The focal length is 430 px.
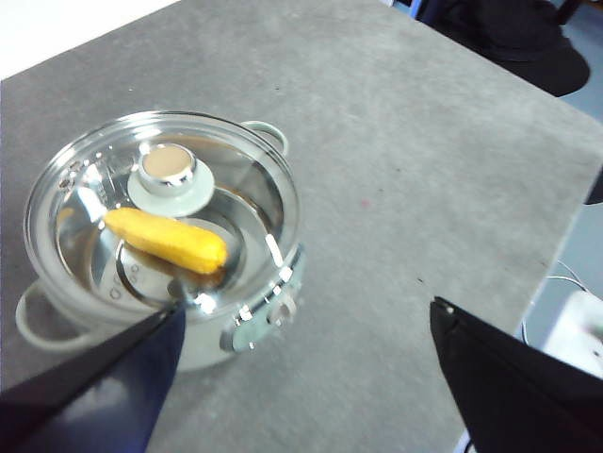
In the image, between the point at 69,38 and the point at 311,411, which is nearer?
the point at 311,411

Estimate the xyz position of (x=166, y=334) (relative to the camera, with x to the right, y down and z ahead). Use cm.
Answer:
(-3.8, 2.8, 11.4)

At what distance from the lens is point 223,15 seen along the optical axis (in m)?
0.802

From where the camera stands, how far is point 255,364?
460mm

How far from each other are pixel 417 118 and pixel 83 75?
53.3 centimetres

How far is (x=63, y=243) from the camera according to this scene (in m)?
0.378

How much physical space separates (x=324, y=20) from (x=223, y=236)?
54.7 centimetres

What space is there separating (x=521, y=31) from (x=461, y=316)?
5.320ft

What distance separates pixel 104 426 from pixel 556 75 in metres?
1.685

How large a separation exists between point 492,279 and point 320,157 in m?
0.292

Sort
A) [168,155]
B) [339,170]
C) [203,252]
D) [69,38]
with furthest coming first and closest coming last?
[69,38] > [339,170] > [203,252] > [168,155]

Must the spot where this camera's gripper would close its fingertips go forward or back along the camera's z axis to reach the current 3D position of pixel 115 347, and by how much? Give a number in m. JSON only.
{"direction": "back", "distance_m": 0.035}

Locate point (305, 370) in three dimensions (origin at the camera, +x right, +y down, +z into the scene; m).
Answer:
(-0.003, 0.155, 0.464)

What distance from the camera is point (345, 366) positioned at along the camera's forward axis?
1.547ft

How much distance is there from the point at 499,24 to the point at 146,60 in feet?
4.024

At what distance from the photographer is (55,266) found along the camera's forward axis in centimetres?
35.1

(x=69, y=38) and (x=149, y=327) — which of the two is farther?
(x=69, y=38)

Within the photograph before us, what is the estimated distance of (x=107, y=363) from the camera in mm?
91

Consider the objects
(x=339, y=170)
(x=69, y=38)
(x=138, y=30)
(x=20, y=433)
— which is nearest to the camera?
(x=20, y=433)

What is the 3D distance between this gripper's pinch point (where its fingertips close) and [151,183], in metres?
0.255

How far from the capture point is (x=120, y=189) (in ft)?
1.453

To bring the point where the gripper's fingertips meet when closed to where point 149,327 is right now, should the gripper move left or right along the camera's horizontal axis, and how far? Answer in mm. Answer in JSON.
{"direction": "left", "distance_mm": 41}

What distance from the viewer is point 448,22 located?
1.510m

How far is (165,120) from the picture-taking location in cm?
45.0

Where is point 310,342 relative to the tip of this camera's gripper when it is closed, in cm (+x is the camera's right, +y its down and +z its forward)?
(0.2, 10.3, 34.9)

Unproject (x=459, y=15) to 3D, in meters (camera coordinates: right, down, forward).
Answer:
(0.521, -0.731, 1.486)

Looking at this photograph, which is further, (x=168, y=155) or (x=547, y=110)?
(x=547, y=110)
